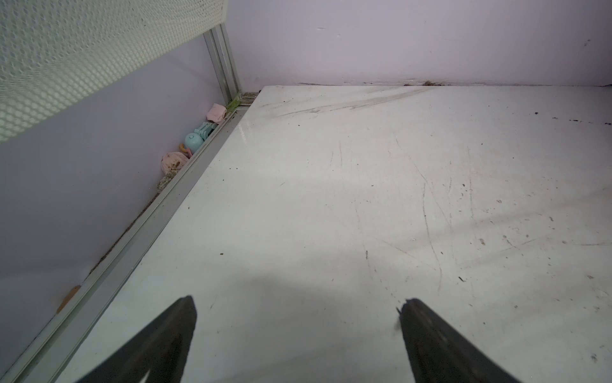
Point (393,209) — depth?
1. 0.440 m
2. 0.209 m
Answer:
2. 0.209 m
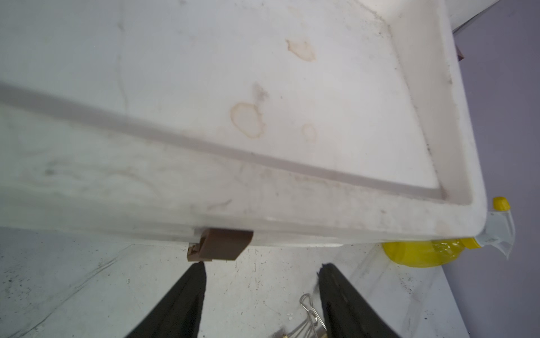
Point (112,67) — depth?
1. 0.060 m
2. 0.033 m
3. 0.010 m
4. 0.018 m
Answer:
1. 0.060 m
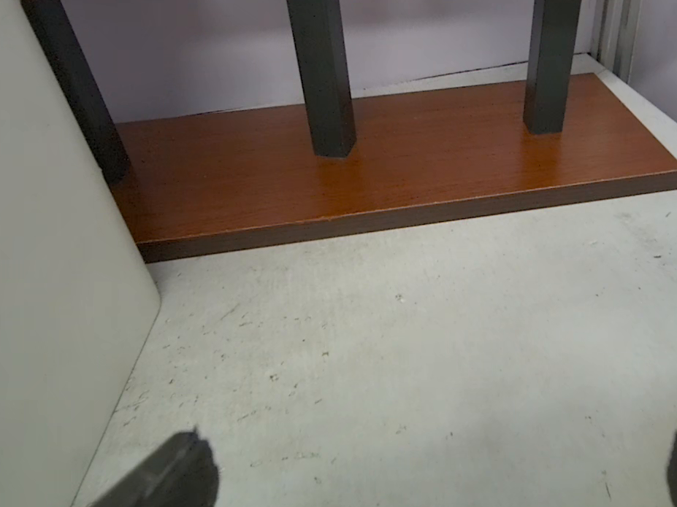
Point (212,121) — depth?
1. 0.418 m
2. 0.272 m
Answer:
1. 0.418 m
